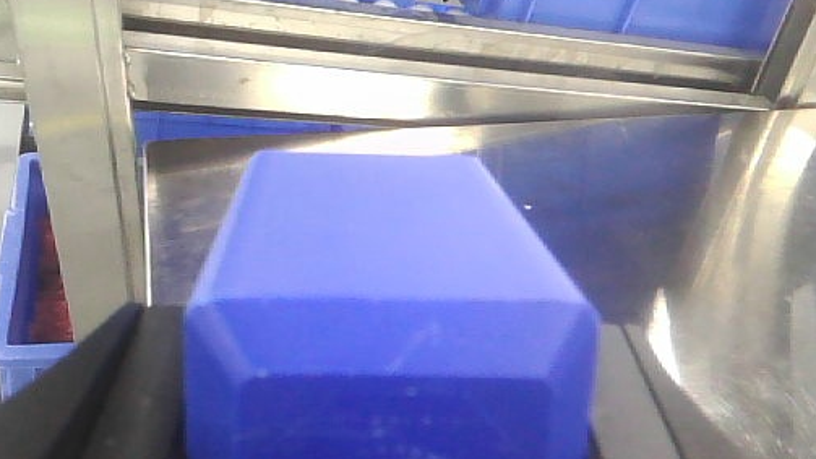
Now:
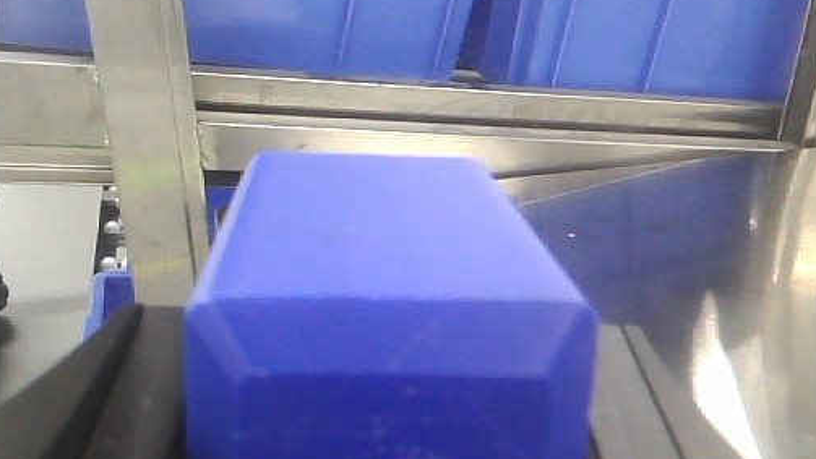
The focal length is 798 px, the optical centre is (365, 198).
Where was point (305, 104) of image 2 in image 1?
[252, 27]
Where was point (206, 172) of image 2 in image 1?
[134, 102]
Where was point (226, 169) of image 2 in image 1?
[157, 100]
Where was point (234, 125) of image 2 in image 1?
[168, 54]
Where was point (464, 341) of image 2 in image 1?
moved
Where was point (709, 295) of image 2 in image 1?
[661, 293]
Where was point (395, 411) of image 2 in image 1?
moved
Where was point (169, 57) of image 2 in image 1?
out of view
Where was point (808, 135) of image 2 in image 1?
[784, 92]
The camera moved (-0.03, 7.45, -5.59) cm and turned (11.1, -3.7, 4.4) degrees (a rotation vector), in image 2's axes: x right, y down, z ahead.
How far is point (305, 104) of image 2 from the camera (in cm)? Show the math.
Match in image 1: (252, 27)
Lens distortion: small
With the camera's turn undone = (252, 27) rotated by (-11.1, 3.7, -4.4) degrees = (300, 192)
Disparity in y = 192 - 104 = 88 px
Pixels from centre = 192 - 198 = -6 px
Depth = (focal length * move down - pixels from centre * move ahead) / disparity = (798 * 7.45 - (-6) * (-5.59)) / 88 = (5945.1 - 33.54) / 88 = 5911.56 / 88 = 67.2 cm
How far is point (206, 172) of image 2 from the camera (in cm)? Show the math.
Match in image 1: (134, 102)
Lens distortion: small
With the camera's turn undone = (134, 102) rotated by (-11.1, 3.7, -4.4) degrees = (189, 273)
Disparity in y = 273 - 172 = 101 px
Pixels from centre = 273 - 198 = 75 px
Depth = (focal length * move down - pixels from centre * move ahead) / disparity = (798 * 7.45 - 75 * (-5.59)) / 101 = (5945.1 - (-419.25)) / 101 = 6364.35 / 101 = 63.0 cm
